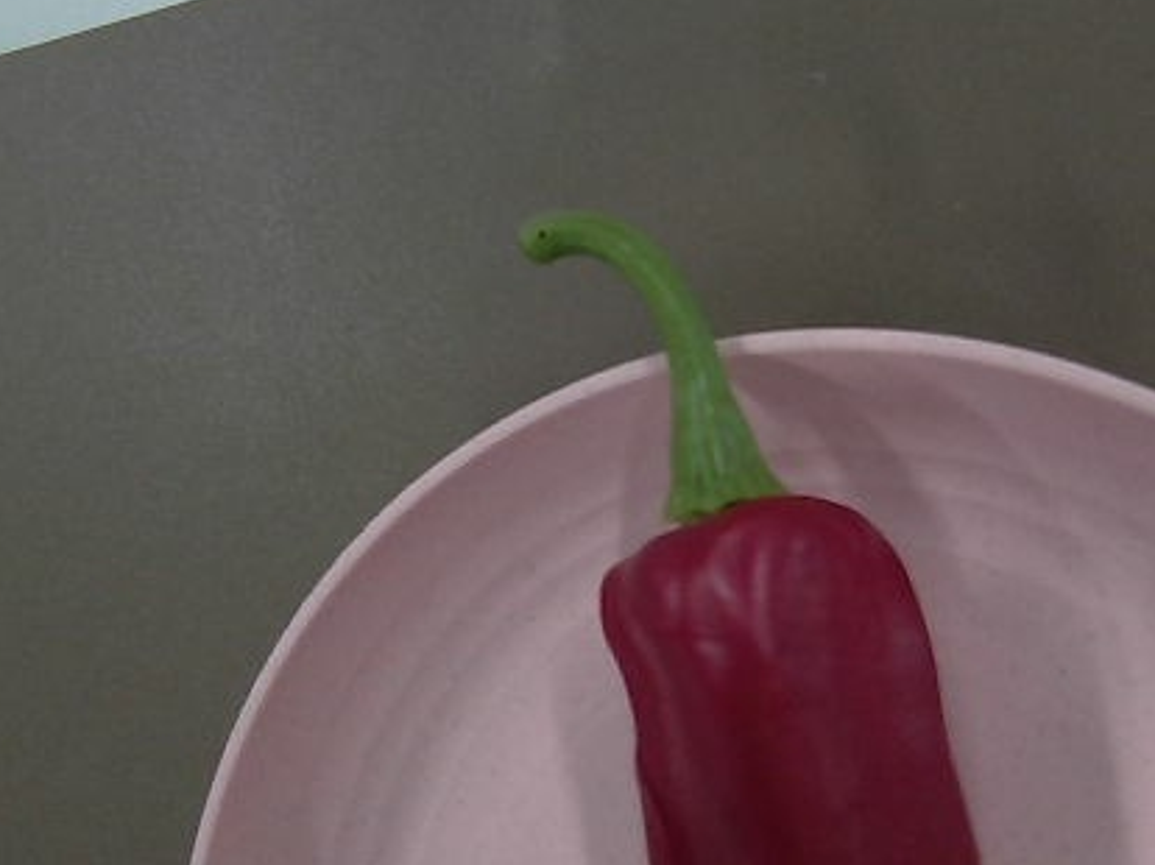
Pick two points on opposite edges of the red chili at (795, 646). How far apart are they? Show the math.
True size ≈ 4.1 cm
Edges: (622, 676), (925, 624)
Apparent size = √((925 - 622)² + (676 - 624)²) = 307 px
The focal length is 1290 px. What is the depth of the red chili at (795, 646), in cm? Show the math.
Depth = focal length × true size / apparent size = 1290 × 4.1 / 307 = 17.2 cm
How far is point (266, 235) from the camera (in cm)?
25.7
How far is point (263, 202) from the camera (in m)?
0.26
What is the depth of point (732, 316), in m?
0.22
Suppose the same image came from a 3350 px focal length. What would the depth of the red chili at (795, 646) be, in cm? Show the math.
Depth = focal length × true size / apparent size = 3350 × 4.1 / 307 = 44.7 cm
